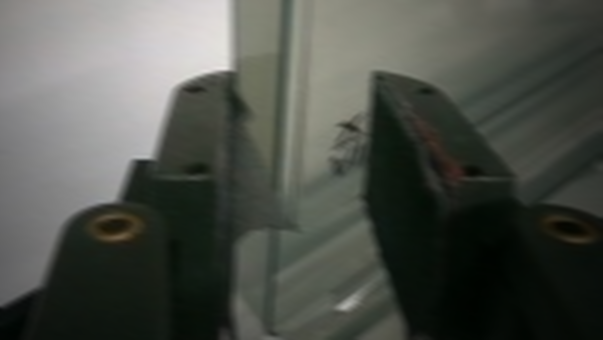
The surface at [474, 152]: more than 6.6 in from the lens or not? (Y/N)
N.
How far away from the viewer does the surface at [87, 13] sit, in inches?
6.8 in.
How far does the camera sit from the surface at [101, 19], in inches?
6.9 in.
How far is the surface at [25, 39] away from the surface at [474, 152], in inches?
5.1 in.
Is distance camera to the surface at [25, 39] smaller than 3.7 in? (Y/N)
N.
